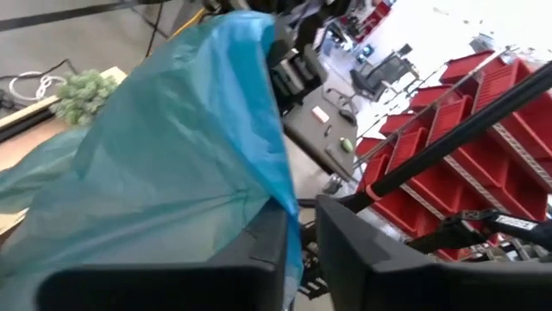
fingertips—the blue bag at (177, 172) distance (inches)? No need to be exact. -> About 2 inches.
